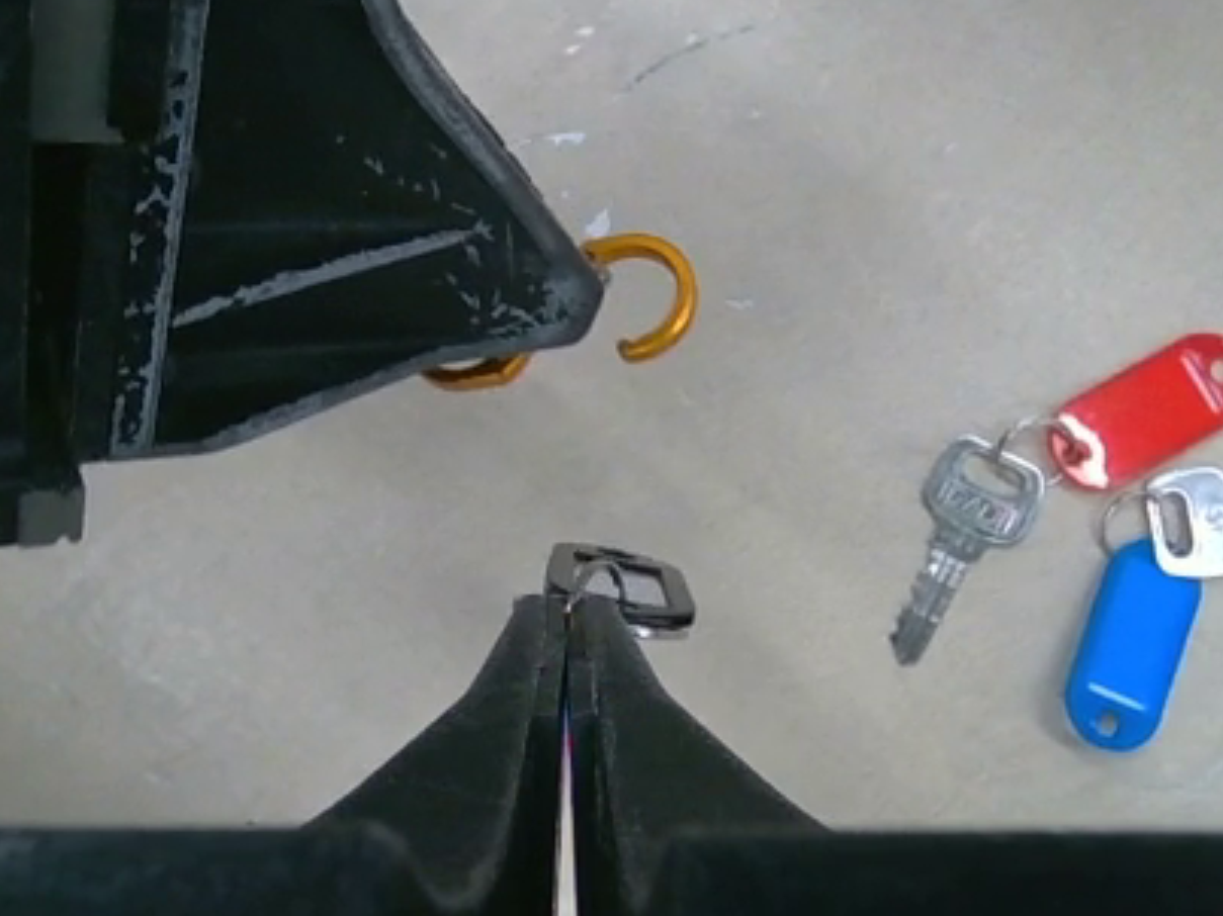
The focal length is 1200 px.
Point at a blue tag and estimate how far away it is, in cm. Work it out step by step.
Pixel: (1124, 668)
Edge pixels: (1100, 747), (1158, 565)
Span in the image = sqrt((1158 - 1100)**2 + (747 - 565)**2) = 191 px
Real span ~ 4.2 cm
Depth = focal length * real span / span in the image = 1200 * 4.2 / 191 = 26.4 cm
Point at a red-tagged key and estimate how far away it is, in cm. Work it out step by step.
Pixel: (1185, 389)
Edge pixels: (1129, 367), (1178, 454)
Span in the image = sqrt((1178 - 1129)**2 + (454 - 367)**2) = 100 px
Real span ~ 2.2 cm
Depth = focal length * real span / span in the image = 1200 * 2.2 / 100 = 26.4 cm
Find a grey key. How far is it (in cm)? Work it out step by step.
Pixel: (984, 492)
Edge pixels: (899, 662), (1004, 453)
Span in the image = sqrt((1004 - 899)**2 + (662 - 453)**2) = 234 px
Real span ~ 5.3 cm
Depth = focal length * real span / span in the image = 1200 * 5.3 / 234 = 27.2 cm
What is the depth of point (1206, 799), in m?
0.266
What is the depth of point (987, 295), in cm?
27.0
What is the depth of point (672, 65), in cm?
27.5
